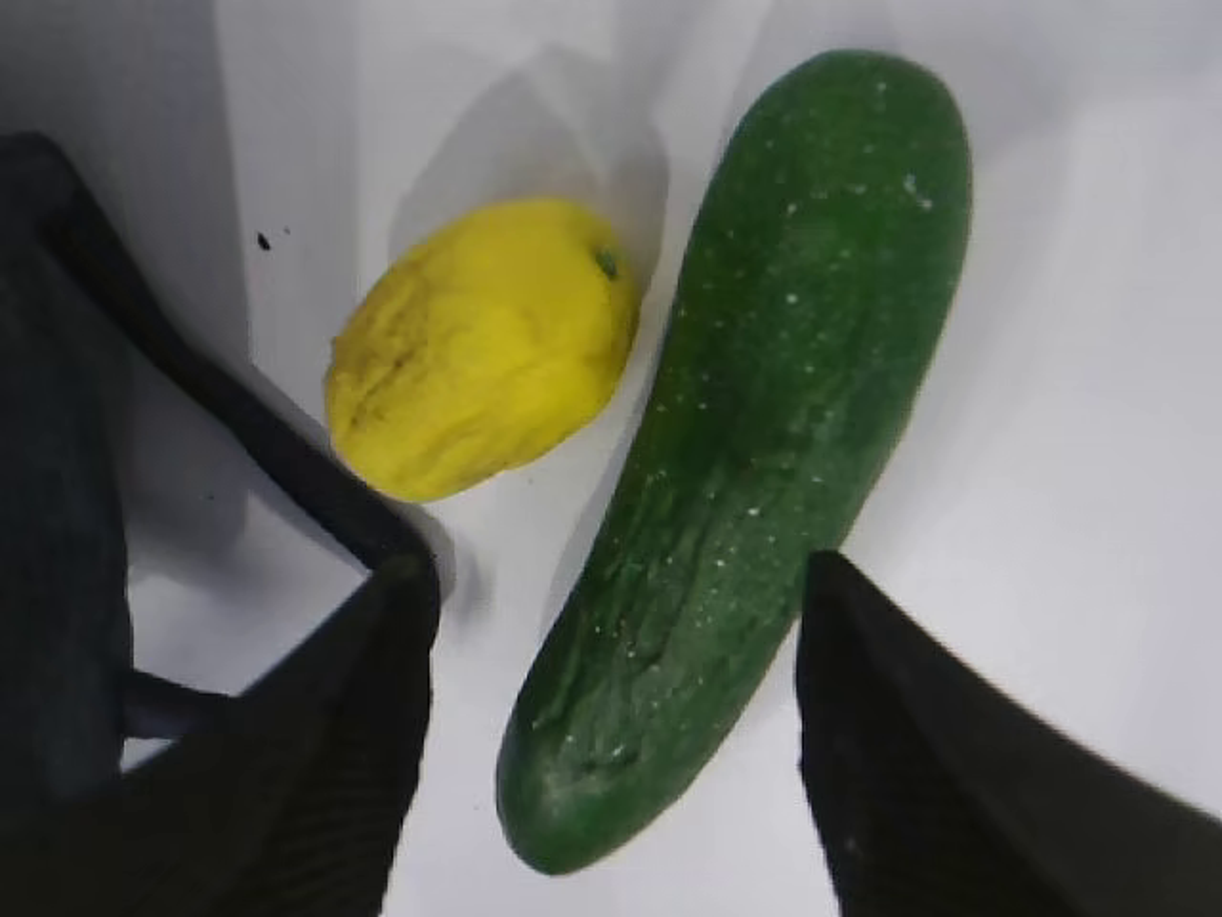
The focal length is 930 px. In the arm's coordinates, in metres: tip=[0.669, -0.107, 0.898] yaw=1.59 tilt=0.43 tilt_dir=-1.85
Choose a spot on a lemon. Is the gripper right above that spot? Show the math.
Lemon: at (485, 348)
Going straight down, the gripper lands at: (734, 467)
Offset right in the picture ≈ -0.055 m
Offset up in the picture ≈ 0.017 m
Picture right, in the arm's axes = (cos(yaw), sin(yaw)) = (cos(1.59), sin(1.59)) = (-0.019, 1.000)
Picture up, in the arm's axes = (-sin(yaw), cos(yaw)) = (-1.000, -0.019)
Move = offset right * picture right + offset up * picture up = -0.055 * (-0.019, 1.000) + 0.017 * (-1.000, -0.019) = (-0.016, -0.055) m
New position = tip + move = (0.669, -0.107) + (-0.016, -0.055) = (0.653, -0.162) m
Length of the move = sqrt((-0.016)^2 + (-0.055)^2) = 0.057 m
Lined up (within 0.02 m)? 0.057 >= 0.02, so no
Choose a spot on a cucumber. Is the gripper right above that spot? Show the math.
Cucumber: at (829, 237)
Going straight down, the gripper lands at: (734, 467)
Offset right in the picture ≈ 0.014 m
Offset up in the picture ≈ 0.043 m
Picture right, in the arm's axes = (cos(yaw), sin(yaw)) = (cos(1.59), sin(1.59)) = (-0.019, 1.000)
Picture up, in the arm's axes = (-sin(yaw), cos(yaw)) = (-1.000, -0.019)
Move = offset right * picture right + offset up * picture up = 0.014 * (-0.019, 1.000) + 0.043 * (-1.000, -0.019) = (-0.043, 0.013) m
New position = tip + move = (0.669, -0.107) + (-0.043, 0.013) = (0.626, -0.094) m
Length of the move = sqrt((-0.043)^2 + 0.013^2) = 0.045 m
Lined up (within 0.02 m)? 0.045 >= 0.02, so no
